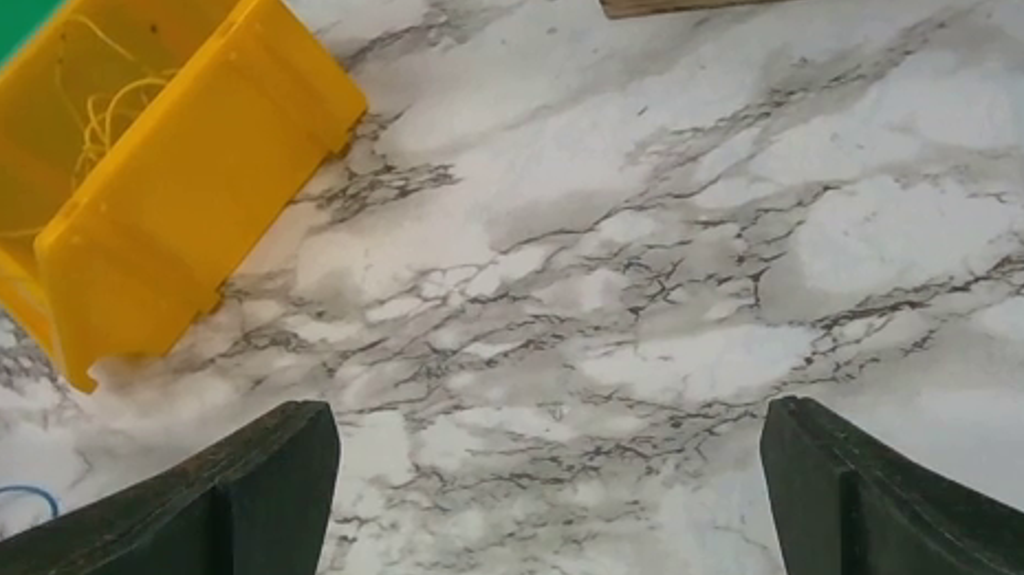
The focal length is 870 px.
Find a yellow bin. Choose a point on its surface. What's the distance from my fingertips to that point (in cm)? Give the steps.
Where the fingertips would meet: pixel (547, 423), depth ≈ 14.9 cm
Yellow bin: pixel (128, 155), depth ≈ 31.8 cm
Ahead = object depth - fingertip depth = 31.8 - 14.9 = 16.9 cm
Right of the fingertips ≈ -16.2 cm
Down from the fingertips ≈ -7.6 cm
Total distance = sqrt(ahead^2 + right^2 + down^2) = sqrt(16.9^2 + (-16.2)^2 + (-7.6)^2) = 24.6 cm
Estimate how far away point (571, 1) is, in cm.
38.2
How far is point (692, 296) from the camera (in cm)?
28.8
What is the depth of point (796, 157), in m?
0.30
